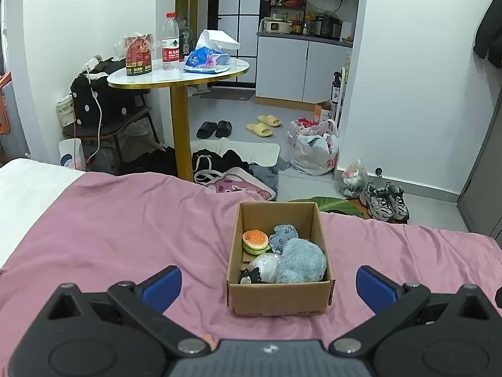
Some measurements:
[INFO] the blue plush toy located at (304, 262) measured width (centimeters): 7.2
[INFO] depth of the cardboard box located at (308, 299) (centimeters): 38.1
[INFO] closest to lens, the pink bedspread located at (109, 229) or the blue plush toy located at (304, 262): blue plush toy
